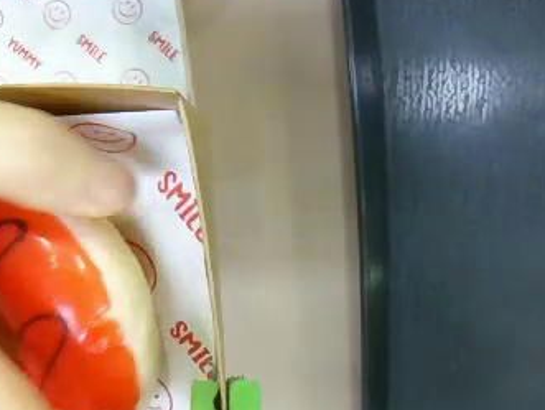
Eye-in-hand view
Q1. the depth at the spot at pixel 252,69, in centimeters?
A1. Approx. 33 centimeters.

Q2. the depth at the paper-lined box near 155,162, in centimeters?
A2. Approx. 14 centimeters.

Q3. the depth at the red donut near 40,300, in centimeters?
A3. Approx. 14 centimeters.

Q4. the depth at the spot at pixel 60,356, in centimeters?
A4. Approx. 14 centimeters.

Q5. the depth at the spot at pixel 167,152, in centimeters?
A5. Approx. 14 centimeters.

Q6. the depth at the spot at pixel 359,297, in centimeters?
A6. Approx. 36 centimeters.

